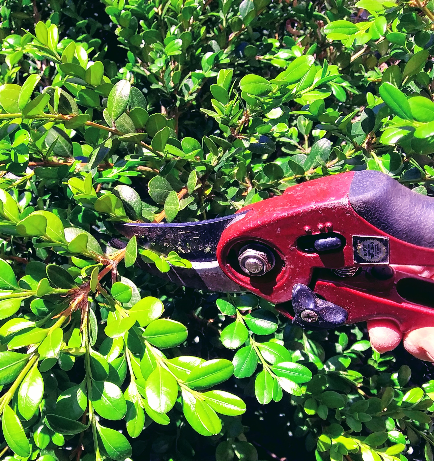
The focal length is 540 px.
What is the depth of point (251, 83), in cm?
22.1
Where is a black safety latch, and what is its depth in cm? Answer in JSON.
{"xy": [315, 310], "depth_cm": 22.8}
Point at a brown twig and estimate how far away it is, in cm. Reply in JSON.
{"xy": [163, 213], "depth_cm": 25.1}
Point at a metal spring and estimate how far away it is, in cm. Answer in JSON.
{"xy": [346, 271], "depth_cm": 23.2}
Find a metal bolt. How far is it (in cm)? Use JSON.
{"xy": [256, 259], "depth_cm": 22.7}
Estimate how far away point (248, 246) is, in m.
0.231
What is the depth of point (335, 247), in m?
0.214
